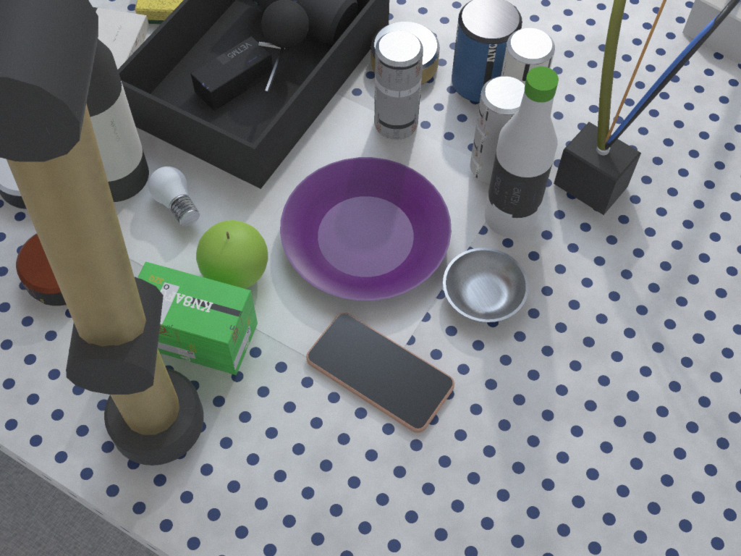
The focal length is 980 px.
(1) I'd like the distance from the camera to the bottle near (524, 158). Use meters. Roughly is fine.
Solution: 0.98
(2) How far is the bottle near (524, 158) to the point at (415, 59)? Use meters. Roughly is fine.
Solution: 0.18
(3) Please compute the straight-line distance between the box near (202, 318) and the can near (482, 44). Use meters. Roughly is fine.
Solution: 0.45
(4) The point at (184, 134) to the point at (430, 261), how far? Use meters. Roughly is fine.
Solution: 0.32
(5) Is the point at (430, 261) more than 2 m from where the picture was taken?
Solution: no
(6) Between the point at (339, 514) and the point at (498, 93), how far is it? Use meters. Roughly is fine.
Solution: 0.47
(7) I'd like to know the distance between the point at (585, 193) and the point at (632, 32). Use meters. Roughly is fine.
Solution: 0.29
(8) Taking the box near (202, 318) as the reference, how far behind it is the can near (482, 44) in depth? Use meters. Roughly is fine.
Solution: 0.15
